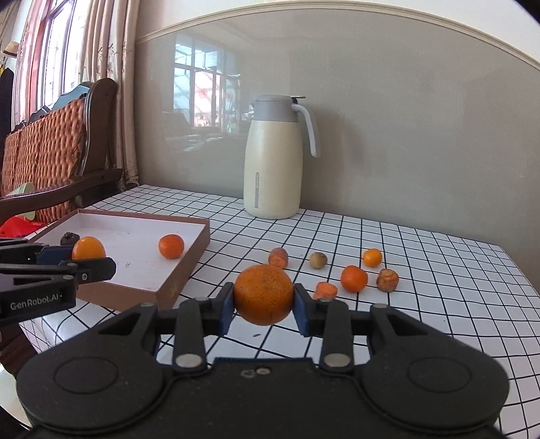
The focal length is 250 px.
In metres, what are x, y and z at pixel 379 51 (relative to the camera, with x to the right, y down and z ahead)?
(0.275, -0.427, 0.443)

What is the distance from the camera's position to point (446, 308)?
0.29 metres

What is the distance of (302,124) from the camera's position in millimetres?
542

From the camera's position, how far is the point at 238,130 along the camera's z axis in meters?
0.65

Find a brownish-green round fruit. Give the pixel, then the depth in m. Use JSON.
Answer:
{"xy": [318, 260], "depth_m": 0.379}

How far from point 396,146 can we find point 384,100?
4.50 inches

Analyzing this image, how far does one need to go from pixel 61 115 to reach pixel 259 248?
3.155 ft

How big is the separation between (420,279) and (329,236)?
0.20m

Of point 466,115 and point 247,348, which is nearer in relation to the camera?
point 247,348

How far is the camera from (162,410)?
1.53 inches

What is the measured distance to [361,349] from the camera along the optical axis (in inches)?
9.44

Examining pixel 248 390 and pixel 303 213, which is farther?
pixel 303 213

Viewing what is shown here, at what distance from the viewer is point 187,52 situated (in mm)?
610

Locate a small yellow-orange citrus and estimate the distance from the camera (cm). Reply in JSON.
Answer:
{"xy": [371, 257], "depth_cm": 38.4}

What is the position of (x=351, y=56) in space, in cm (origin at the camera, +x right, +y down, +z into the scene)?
(21.0, -41.7, 47.4)

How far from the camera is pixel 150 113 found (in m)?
0.74

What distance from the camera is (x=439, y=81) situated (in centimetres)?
41.2

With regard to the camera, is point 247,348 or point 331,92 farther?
point 331,92

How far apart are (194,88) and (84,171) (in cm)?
44.4
